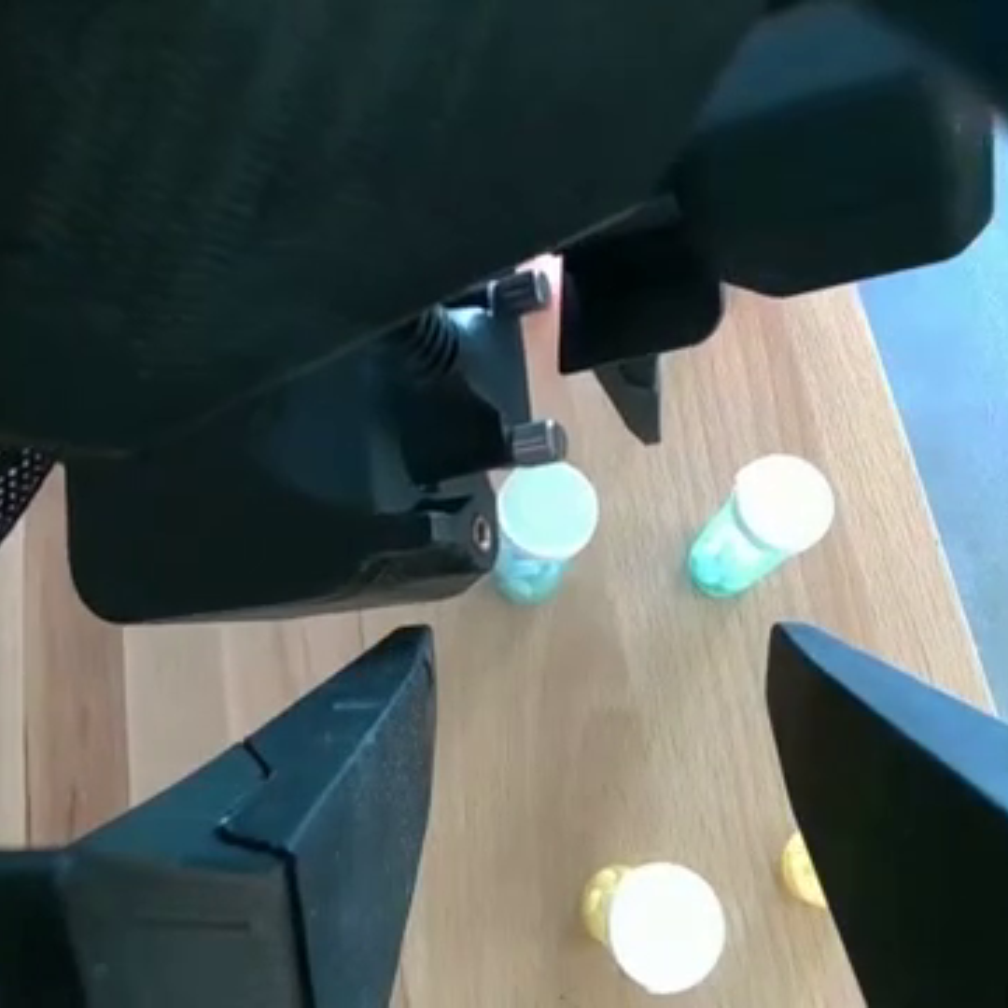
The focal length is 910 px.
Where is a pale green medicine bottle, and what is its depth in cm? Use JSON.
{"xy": [771, 522], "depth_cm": 23.9}
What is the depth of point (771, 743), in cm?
28.3
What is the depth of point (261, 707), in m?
0.412
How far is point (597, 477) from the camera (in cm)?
30.6
